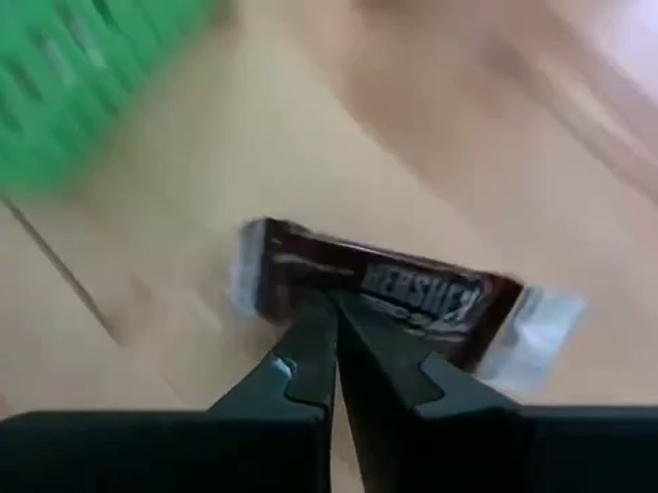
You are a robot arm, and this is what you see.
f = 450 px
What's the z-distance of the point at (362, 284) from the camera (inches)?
approximately 4.2in
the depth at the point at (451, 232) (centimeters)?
approximately 11.3cm
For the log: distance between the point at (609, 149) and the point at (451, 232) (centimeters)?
approximately 4.4cm
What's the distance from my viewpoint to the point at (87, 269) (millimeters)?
approximately 115mm
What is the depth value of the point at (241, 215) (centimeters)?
approximately 11.5cm
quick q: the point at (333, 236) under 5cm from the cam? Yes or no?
no
